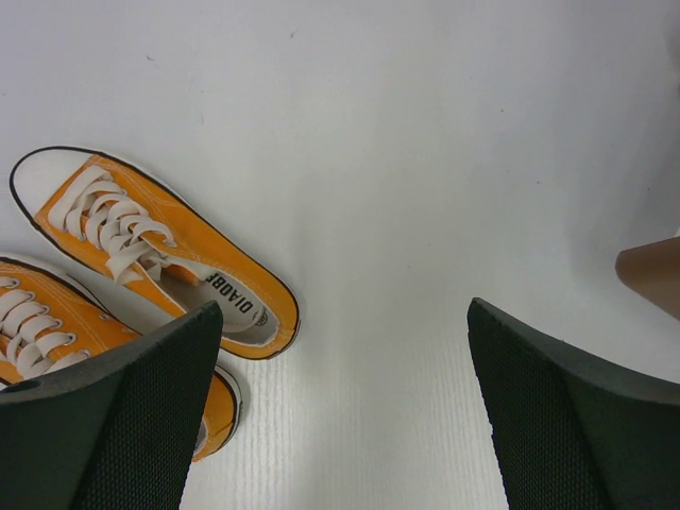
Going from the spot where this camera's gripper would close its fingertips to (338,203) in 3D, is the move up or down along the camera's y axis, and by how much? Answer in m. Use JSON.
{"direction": "up", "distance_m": 0.063}

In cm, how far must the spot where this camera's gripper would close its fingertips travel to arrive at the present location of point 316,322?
19.0

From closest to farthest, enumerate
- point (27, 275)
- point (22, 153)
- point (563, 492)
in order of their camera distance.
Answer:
point (563, 492), point (27, 275), point (22, 153)

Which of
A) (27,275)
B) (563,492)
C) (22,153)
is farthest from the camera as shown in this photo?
(22,153)

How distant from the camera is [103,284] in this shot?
12.86 inches

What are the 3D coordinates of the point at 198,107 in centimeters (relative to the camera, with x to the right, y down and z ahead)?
(-13.0, -13.0, 36.4)

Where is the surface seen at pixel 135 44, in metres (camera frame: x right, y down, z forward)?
(-0.191, -0.192, 0.373)

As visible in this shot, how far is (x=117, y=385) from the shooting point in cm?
8.2

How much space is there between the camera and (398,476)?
1.036ft

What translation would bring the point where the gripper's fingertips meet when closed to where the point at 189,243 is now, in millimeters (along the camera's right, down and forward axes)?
(-108, -27, 142)

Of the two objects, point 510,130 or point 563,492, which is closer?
point 563,492

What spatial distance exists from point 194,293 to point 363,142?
18.8cm

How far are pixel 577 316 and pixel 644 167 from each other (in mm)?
153

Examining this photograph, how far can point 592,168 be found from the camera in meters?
0.369

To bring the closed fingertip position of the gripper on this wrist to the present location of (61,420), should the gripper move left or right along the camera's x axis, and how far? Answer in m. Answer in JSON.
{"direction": "left", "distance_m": 0.044}

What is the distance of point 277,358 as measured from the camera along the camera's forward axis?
0.328 meters

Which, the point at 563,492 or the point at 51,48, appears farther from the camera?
the point at 51,48

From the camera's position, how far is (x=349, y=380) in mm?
327

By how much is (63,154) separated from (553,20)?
448 mm

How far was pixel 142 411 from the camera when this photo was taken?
0.301ft

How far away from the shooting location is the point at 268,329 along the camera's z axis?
0.307 m

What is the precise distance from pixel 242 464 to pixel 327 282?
0.502 feet

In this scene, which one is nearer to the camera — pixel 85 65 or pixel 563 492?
pixel 563 492

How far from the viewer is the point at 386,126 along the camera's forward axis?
0.368 meters

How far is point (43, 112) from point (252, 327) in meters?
0.267

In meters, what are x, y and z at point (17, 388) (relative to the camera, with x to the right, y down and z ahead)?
(-0.061, 0.024, 0.076)

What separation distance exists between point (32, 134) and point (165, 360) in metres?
0.361
